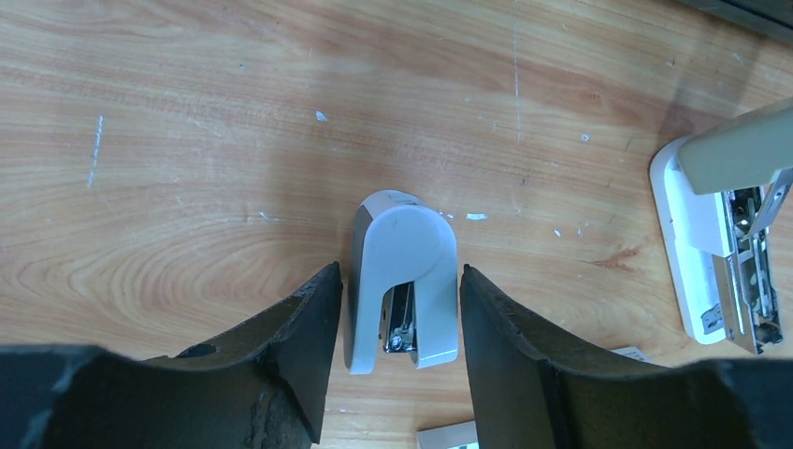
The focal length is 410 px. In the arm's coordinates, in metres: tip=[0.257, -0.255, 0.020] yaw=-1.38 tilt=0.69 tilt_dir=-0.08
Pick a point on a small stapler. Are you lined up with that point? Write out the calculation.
Small stapler: pixel (714, 168)
Going straight down, the gripper lands at: (399, 275)
Error right in the picture ≈ 0.107 m
Error up in the picture ≈ 0.041 m
Picture right, in the arm's axes = (cos(yaw), sin(yaw)) = (cos(-1.38), sin(-1.38)) = (0.190, -0.982)
Picture up, in the arm's axes = (-sin(yaw), cos(yaw)) = (0.982, 0.190)
Move = error right × picture right + error up × picture up = 0.107 × (0.190, -0.982) + 0.041 × (0.982, 0.190) = (0.061, -0.097) m
Target = tip + move = (0.257, -0.255) + (0.061, -0.097) = (0.318, -0.352) m
Distance to move = √(0.061² + (-0.097)²) = 0.115 m
Lined up (within 0.02 m)? 0.115 ≥ 0.02, so no
